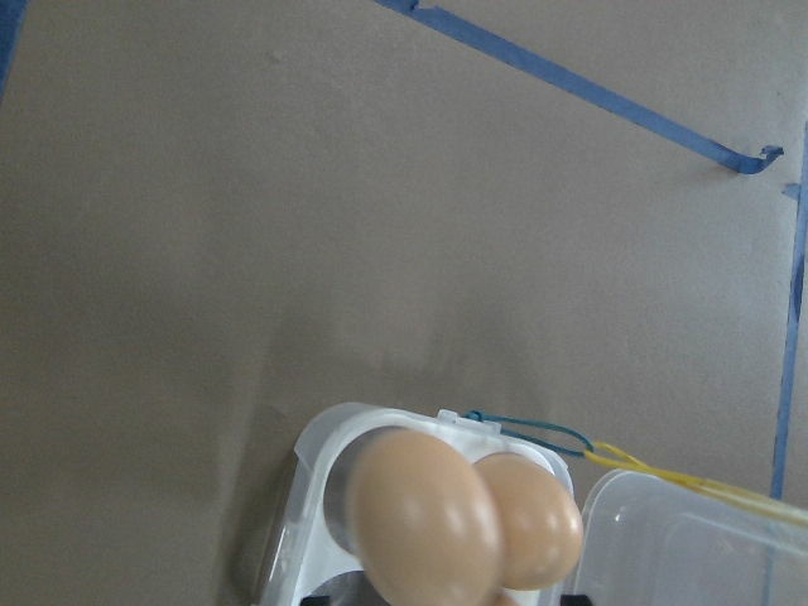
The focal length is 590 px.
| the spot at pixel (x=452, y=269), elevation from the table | 0.0 inches |
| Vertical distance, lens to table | 8.3 inches |
